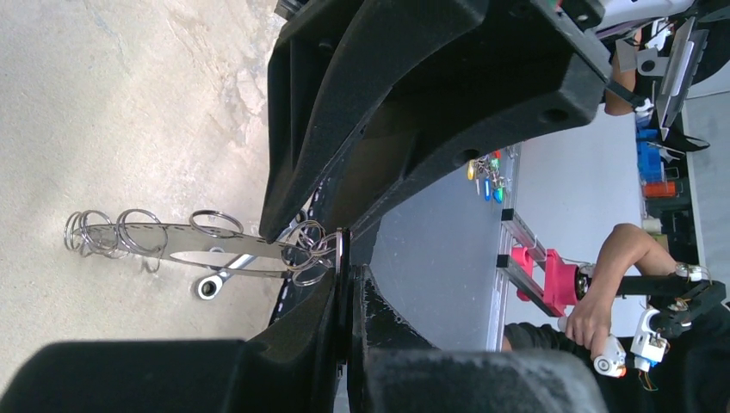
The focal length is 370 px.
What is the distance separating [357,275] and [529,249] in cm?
91.1

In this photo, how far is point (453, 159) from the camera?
0.434ft

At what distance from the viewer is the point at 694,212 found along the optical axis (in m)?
2.433

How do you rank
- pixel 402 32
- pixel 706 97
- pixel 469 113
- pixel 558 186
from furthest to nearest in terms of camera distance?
pixel 706 97 > pixel 558 186 > pixel 469 113 > pixel 402 32

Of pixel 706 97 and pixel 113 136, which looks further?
pixel 706 97

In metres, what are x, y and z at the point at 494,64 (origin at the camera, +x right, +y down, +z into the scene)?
(0.039, -0.046, 0.116)

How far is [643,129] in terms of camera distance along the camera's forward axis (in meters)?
2.605

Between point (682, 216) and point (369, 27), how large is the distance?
3243 mm

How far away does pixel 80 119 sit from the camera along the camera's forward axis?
25.7 cm

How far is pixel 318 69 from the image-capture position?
0.137 metres

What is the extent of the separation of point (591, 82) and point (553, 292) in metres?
1.013

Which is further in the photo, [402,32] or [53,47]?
[53,47]

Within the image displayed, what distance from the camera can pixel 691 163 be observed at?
8.263ft

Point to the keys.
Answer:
(172, 240)

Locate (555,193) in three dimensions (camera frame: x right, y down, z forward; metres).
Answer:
(1.202, -0.108, 2.394)

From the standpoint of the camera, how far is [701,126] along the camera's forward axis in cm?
255.4

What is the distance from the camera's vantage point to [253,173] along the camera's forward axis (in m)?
0.362
